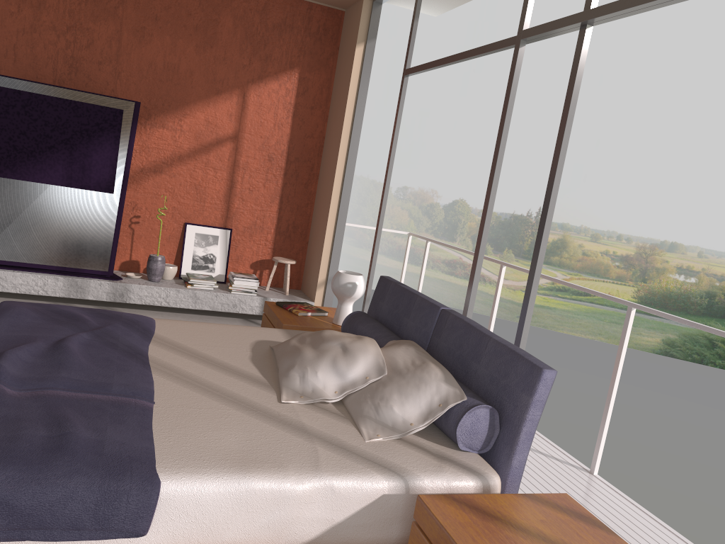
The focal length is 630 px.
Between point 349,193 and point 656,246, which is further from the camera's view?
point 656,246

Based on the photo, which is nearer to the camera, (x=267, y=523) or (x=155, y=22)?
(x=267, y=523)

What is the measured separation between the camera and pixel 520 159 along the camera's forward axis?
21742 mm

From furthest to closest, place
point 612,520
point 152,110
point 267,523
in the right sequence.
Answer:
point 152,110
point 612,520
point 267,523

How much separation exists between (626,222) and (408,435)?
20359 millimetres

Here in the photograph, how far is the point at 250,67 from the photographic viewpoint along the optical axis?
6.10 metres

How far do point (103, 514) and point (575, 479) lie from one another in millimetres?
2636

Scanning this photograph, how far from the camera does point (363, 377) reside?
2.60 m

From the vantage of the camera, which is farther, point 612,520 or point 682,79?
point 682,79

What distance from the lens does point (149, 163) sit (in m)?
5.96

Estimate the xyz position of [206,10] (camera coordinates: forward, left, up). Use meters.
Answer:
(5.88, 1.46, 2.45)

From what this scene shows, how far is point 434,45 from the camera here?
22.5 m

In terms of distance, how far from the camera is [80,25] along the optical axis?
18.3 ft

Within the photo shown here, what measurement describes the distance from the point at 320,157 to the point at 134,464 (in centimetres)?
500

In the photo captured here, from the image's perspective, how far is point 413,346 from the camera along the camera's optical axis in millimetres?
2809

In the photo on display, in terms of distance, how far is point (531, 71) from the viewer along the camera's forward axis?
21.4 m

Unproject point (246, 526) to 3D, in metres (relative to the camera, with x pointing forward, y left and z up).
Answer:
(1.87, 0.34, -0.76)

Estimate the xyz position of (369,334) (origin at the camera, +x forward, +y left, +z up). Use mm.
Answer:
(3232, -35, -323)

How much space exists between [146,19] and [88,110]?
3.49 feet

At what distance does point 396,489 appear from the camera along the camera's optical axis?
6.62 ft

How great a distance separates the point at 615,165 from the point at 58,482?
21.5 meters

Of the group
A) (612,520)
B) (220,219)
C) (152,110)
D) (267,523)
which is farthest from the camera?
(220,219)

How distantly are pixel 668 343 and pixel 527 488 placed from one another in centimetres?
1958
